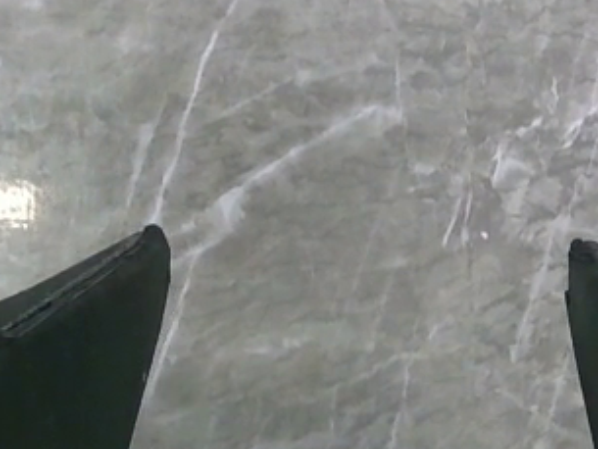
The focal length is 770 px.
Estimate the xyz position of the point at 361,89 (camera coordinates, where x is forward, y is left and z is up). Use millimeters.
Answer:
(344, -29, 61)

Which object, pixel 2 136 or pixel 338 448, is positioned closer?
pixel 2 136

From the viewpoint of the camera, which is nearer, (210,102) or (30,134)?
(30,134)

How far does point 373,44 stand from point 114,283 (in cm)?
24.7

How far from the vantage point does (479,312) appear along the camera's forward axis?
351 mm

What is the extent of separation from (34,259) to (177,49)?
9.9 centimetres

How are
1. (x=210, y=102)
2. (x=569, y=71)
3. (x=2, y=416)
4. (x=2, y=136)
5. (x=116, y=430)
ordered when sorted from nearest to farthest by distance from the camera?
(x=2, y=416) < (x=116, y=430) < (x=2, y=136) < (x=210, y=102) < (x=569, y=71)

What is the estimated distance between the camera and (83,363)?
0.388ft

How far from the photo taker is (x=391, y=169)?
0.345 m

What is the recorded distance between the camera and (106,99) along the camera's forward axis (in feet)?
1.017

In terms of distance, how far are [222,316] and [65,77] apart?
112 millimetres

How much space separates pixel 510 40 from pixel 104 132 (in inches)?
7.89

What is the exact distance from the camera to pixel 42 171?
301 millimetres

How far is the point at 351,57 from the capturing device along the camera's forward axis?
34.5 centimetres

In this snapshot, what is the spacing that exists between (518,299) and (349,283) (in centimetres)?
8.6

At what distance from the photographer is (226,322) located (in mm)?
316

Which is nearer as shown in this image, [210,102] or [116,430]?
[116,430]

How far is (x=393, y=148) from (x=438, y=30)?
6.5 cm

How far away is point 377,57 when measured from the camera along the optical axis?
34.9 cm

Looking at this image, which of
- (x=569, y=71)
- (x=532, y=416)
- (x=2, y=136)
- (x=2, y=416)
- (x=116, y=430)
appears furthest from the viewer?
(x=569, y=71)

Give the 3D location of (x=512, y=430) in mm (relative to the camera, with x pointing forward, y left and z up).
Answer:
(350, -98, -94)

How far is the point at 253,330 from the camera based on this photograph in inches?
12.55

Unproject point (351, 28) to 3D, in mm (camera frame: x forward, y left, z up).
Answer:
(346, -24, 90)
